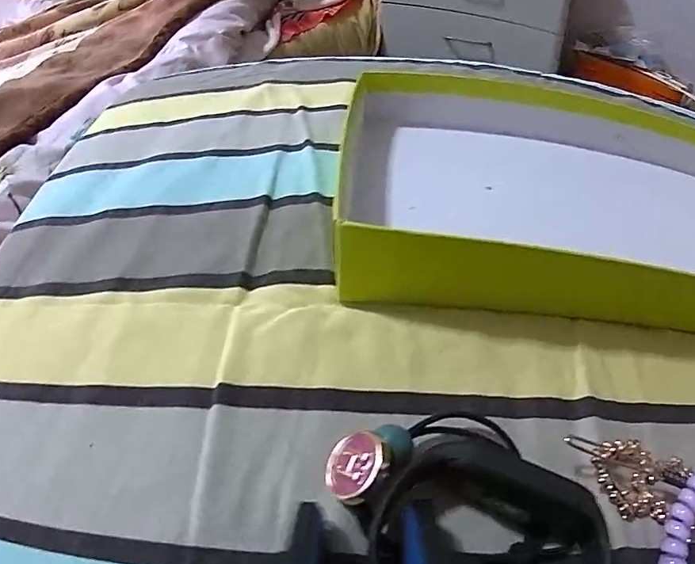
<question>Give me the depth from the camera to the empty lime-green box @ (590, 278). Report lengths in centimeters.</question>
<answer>Measured from the camera, the empty lime-green box @ (590, 278) is 15.0 centimeters away.</answer>
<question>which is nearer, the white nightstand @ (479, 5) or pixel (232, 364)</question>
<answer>Comparing the white nightstand @ (479, 5) and pixel (232, 364), the smaller distance from the camera belongs to pixel (232, 364).</answer>
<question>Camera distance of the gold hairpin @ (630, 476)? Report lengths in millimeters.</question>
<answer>From where the picture was taken, the gold hairpin @ (630, 476) is about 123 millimeters away.</answer>
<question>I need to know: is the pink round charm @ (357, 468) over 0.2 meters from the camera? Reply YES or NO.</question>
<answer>NO</answer>
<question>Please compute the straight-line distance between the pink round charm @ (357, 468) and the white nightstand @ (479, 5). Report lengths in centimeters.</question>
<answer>The distance from the pink round charm @ (357, 468) to the white nightstand @ (479, 5) is 100.6 centimeters.</answer>
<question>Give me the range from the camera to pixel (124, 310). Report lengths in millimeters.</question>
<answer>The distance between the lens and pixel (124, 310) is 174 millimeters.</answer>
